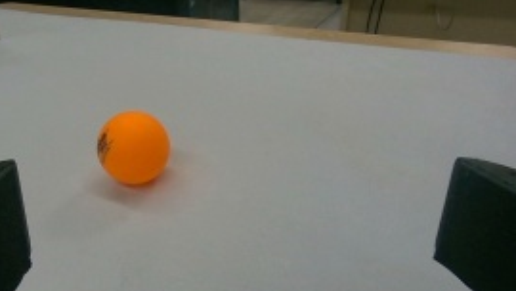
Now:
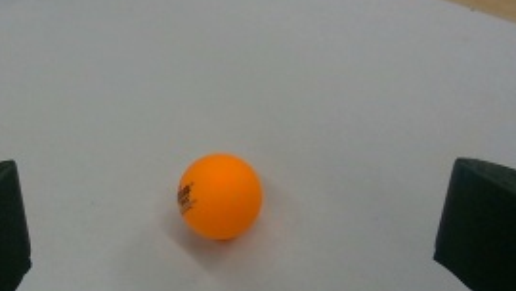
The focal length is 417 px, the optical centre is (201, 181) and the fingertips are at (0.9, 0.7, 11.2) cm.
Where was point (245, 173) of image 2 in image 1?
[153, 122]
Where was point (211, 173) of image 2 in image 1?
[123, 122]
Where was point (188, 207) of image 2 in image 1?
[106, 150]
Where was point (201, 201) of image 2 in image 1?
[117, 140]
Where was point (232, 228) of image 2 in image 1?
[147, 168]
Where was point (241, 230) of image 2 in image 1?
[157, 173]
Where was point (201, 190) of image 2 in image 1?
[116, 132]
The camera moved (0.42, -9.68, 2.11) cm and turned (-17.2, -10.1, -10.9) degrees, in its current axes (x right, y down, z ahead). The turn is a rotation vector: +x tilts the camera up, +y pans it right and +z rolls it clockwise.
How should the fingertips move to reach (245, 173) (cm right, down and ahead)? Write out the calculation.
Same point in image 1: (153, 122)
Lens distortion: small
Without the rotation = (153, 122) rotated by (17.2, 10.1, 10.9) degrees = (252, -17)
Disparity in y = -17 - 173 = -190 px
Pixels from centre = -17 - 181 = -198 px
Depth = (focal length * move down - pixels from centre * move ahead) / disparity = (417 * (-9.68) - (-198) * 2.11) / (-190) = (-4036.56 - (-417.78)) / (-190) = -3618.78 / (-190) = 19.0 cm
Right of the camera = (x - centre x) * depth / focal length = (245 - 201) * 19.0 / 417 = 2.0 cm
Down from the camera = (y - centre y) * depth / focal length = (173 - 181) * 19.0 / 417 = -0.4 cm
From the fingertips = (right, down, depth) - fingertips = (2.0, -0.4, 19.0) - (0.9, 0.7, 11.2) = (1.1, -1.1, 7.8) cm
Is that point where the fingertips would close? no
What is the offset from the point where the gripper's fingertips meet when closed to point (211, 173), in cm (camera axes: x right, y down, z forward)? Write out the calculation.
Same point in image 1: (123, 122)
Lens distortion: small
Without the rotation = (123, 122) rotated by (17.2, 10.1, 10.9) degrees = (220, -21)
Disparity in y = -21 - 173 = -194 px
Pixels from centre = -21 - 181 = -202 px
Depth = (focal length * move down - pixels from centre * move ahead) / disparity = (417 * (-9.68) - (-202) * 2.11) / (-194) = (-4036.56 - (-426.22)) / (-194) = -3610.34 / (-194) = 18.6 cm
Right of the camera = (x - centre x) * depth / focal length = (211 - 201) * 18.6 / 417 = 0.4 cm
Down from the camera = (y - centre y) * depth / focal length = (173 - 181) * 18.6 / 417 = -0.4 cm
From the fingertips = (right, down, depth) - fingertips = (0.4, -0.4, 18.6) - (0.9, 0.7, 11.2) = (-0.5, -1.1, 7.4) cm
Is that point where the fingertips would close? no
